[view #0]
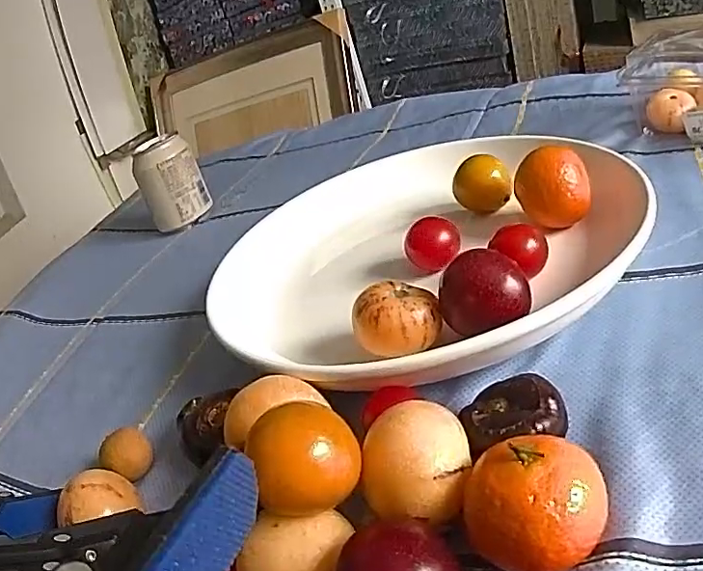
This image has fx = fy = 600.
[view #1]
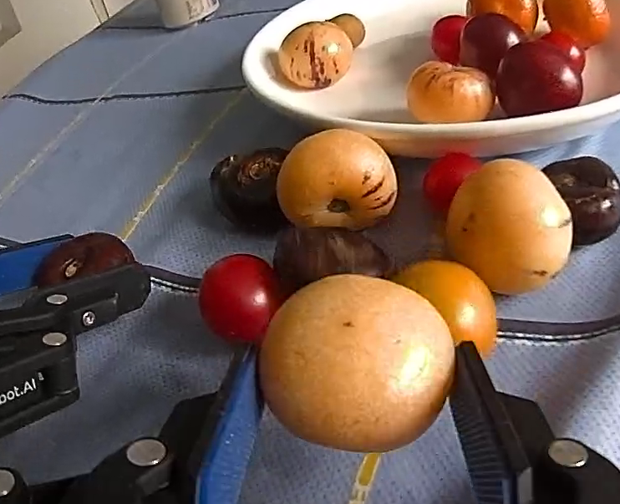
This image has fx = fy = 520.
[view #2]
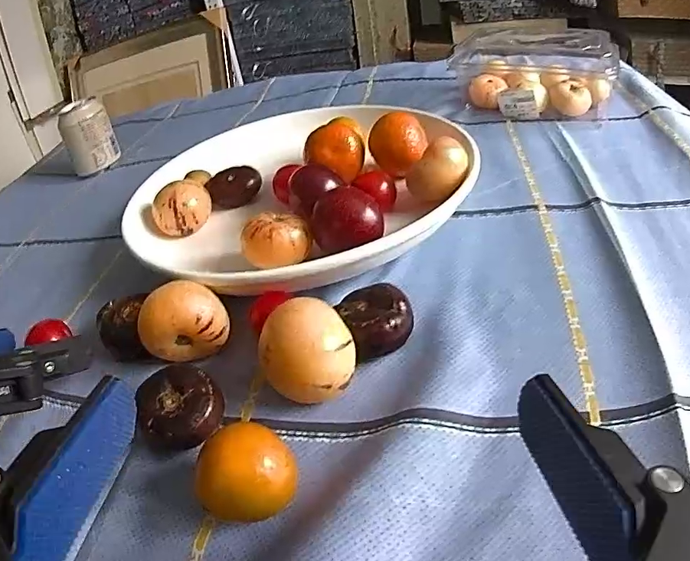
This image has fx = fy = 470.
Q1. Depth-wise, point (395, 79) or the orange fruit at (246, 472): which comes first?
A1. The orange fruit at (246, 472), it seems.

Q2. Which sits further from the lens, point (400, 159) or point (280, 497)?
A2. My answer is point (400, 159).

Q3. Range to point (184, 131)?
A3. 572 millimetres or so.

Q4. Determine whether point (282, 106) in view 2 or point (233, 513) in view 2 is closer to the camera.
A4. Point (233, 513) in view 2 is in front.

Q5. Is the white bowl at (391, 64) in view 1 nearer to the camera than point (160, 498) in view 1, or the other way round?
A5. Point (160, 498) in view 1 is the nearer one.

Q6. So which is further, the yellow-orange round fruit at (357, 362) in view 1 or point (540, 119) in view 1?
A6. Looks like point (540, 119) in view 1.

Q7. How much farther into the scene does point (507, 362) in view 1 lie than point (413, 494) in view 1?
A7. 22 millimetres behind.

